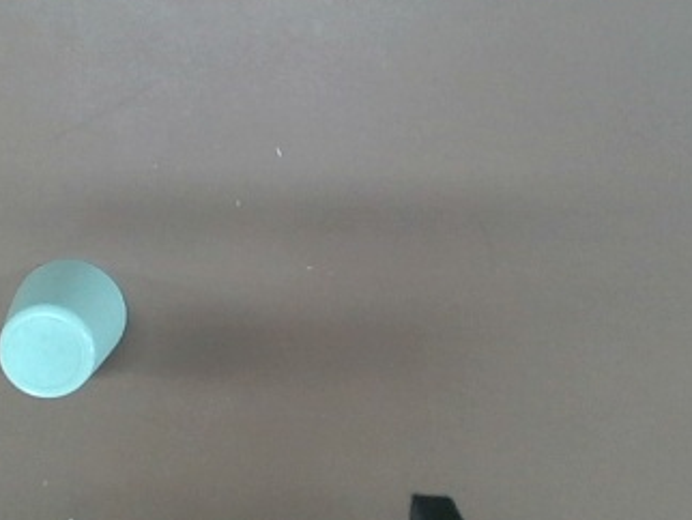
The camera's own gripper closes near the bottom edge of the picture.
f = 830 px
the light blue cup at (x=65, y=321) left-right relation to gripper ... left
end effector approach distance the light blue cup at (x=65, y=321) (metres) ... 0.311
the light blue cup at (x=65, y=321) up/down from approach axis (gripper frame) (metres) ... down 0.039
